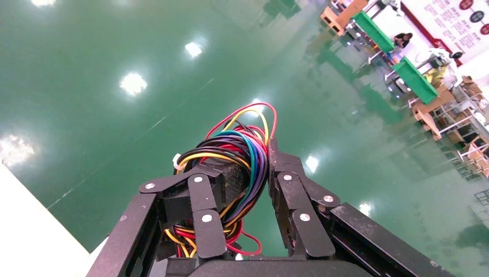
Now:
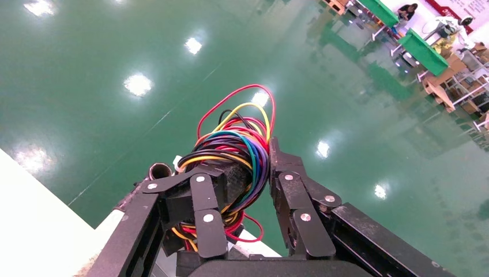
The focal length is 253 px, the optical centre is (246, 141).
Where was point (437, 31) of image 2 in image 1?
[429, 61]
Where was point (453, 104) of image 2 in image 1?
[440, 132]
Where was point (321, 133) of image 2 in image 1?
[312, 150]
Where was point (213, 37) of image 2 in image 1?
[214, 45]
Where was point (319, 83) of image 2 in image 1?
[314, 100]
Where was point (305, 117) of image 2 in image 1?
[297, 133]
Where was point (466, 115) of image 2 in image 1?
[451, 143]
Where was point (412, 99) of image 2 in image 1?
[401, 124]
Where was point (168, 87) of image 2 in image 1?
[165, 92]
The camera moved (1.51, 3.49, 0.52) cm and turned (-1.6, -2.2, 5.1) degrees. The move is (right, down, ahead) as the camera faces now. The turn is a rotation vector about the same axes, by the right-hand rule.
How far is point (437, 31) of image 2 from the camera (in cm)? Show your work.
Match in image 1: (429, 61)
Lens distortion: small
Without the rotation = (429, 61) rotated by (1.6, 2.2, -5.1) degrees = (438, 34)
Disparity in y = 34 - 31 = 3 px, too small to triangulate
Depth by eye ~ 469.3 cm
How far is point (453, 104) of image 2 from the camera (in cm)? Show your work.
Match in image 1: (440, 132)
Lens distortion: small
Without the rotation = (440, 132) rotated by (1.6, 2.2, -5.1) degrees = (454, 106)
Disparity in y = 106 - 104 = 2 px, too small to triangulate
Depth by eye ~ 479.4 cm
